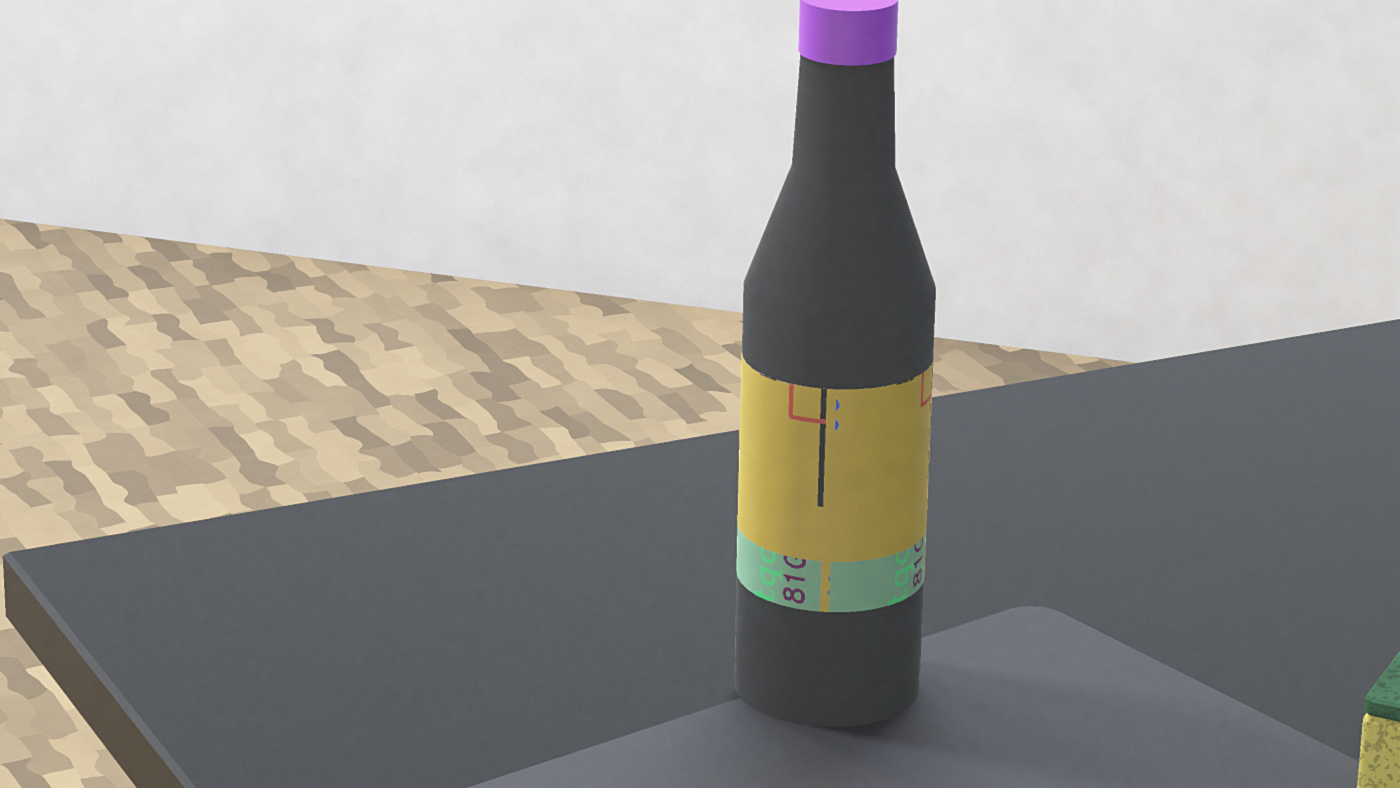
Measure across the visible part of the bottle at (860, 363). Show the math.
Real span ≈ 5.9 cm
Edges: (741, 360), (932, 365)
Span in pixels = √((932 − 741)² + (365 − 360)²) = 191 px
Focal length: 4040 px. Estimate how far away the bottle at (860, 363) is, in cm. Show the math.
Depth = focal length × real span ÷ span in pixels = 4040 × 5.9 ÷ 191 = 124.8 cm
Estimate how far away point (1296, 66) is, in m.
3.772
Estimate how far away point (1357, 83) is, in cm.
376.0
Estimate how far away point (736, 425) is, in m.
3.755
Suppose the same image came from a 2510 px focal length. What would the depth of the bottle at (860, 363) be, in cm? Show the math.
Depth = focal length × real span ÷ span in pixels = 2510 × 5.9 ÷ 191 = 77.5 cm
